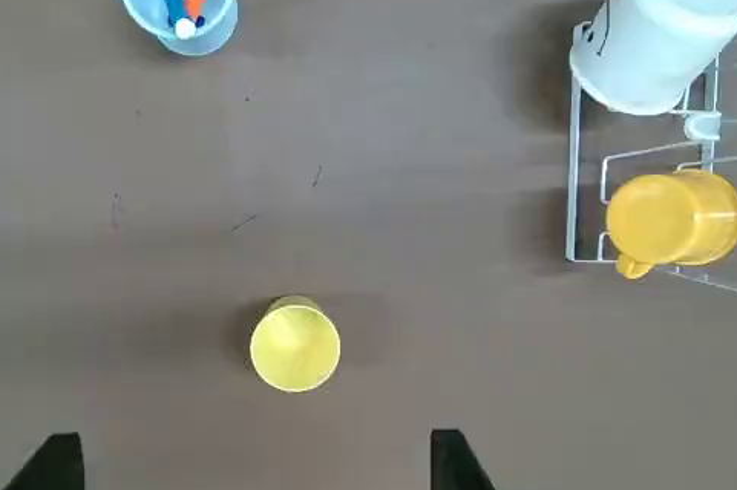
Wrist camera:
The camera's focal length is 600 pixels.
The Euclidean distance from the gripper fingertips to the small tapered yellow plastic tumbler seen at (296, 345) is 38 cm.
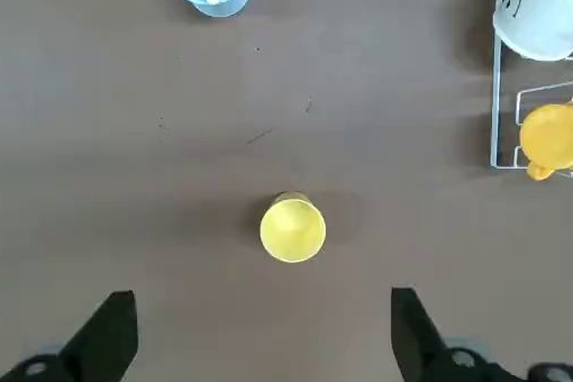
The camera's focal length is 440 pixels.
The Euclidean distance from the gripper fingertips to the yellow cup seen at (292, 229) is 38 cm.
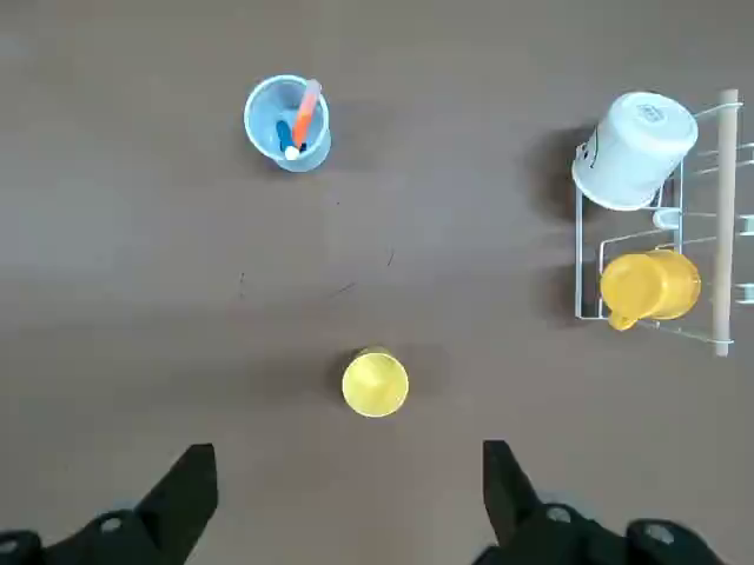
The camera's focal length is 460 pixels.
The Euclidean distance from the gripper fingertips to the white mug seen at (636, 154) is 42 cm.
